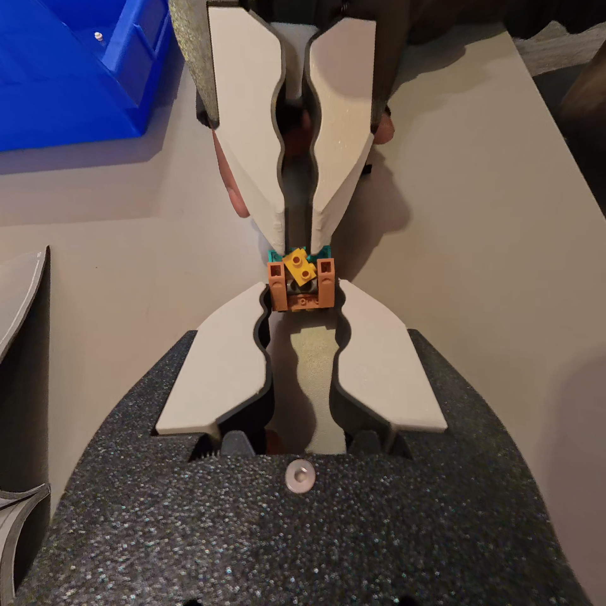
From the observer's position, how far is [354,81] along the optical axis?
103 mm

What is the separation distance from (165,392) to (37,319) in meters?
0.185

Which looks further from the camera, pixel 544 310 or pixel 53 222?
pixel 53 222

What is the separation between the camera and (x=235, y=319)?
0.323 ft

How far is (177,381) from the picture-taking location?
7.4cm

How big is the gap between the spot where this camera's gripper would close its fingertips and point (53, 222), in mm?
221

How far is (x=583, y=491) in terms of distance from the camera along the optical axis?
11.5 cm

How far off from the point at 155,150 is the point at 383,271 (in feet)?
0.726

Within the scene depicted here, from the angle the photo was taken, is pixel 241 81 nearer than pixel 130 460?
No

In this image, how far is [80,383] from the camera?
6.31 inches

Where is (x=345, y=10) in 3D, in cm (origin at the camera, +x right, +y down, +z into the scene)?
(1.7, -11.6, 10.1)

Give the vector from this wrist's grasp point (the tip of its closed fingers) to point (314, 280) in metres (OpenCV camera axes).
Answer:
(0.007, -0.002, -0.013)

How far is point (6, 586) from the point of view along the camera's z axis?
11.2cm

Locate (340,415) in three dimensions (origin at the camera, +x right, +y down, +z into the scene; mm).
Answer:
(11, 33, 74)

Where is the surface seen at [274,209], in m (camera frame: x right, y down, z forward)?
(-0.012, -0.039, 0.106)

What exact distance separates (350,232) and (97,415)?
194 millimetres

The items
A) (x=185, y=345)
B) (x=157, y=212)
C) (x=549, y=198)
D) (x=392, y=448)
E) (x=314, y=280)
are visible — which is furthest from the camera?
(x=157, y=212)

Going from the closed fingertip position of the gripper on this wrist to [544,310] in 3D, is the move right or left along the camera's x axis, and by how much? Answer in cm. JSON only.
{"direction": "right", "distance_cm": 13.5}

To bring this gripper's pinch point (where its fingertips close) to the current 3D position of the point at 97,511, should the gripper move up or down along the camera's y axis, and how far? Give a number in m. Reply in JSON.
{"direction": "down", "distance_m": 0.049}

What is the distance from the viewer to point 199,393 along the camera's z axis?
2.77 inches

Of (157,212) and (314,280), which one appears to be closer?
(314,280)

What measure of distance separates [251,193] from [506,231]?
0.158 metres

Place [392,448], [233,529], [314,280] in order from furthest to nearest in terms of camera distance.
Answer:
[314,280] > [392,448] > [233,529]

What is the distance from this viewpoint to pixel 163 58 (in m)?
0.252

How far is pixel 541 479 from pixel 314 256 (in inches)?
5.89

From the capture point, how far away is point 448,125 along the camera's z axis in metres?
0.192

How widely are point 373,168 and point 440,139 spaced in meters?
0.055
